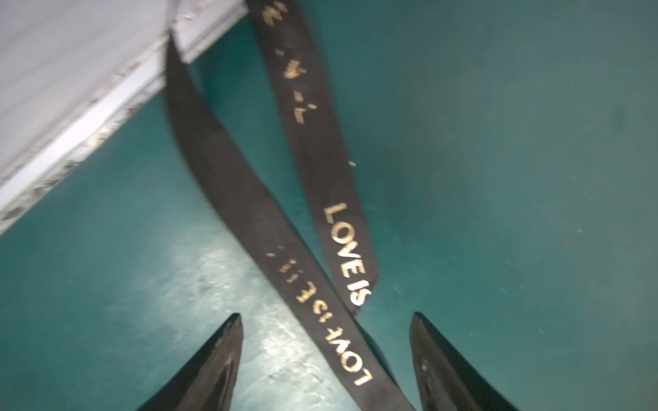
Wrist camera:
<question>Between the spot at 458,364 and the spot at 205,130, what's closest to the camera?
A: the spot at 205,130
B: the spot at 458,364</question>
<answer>B</answer>
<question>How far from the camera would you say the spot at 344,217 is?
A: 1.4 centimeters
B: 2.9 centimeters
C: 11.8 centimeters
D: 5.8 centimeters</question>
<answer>C</answer>
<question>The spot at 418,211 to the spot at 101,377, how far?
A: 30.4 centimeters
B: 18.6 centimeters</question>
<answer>B</answer>
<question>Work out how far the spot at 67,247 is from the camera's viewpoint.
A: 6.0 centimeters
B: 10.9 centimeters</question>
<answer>B</answer>
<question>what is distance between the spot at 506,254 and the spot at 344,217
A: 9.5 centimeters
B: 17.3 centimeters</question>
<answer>A</answer>
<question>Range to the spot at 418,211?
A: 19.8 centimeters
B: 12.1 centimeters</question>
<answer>B</answer>
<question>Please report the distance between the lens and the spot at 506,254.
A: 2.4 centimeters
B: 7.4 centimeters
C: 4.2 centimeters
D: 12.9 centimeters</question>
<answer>D</answer>
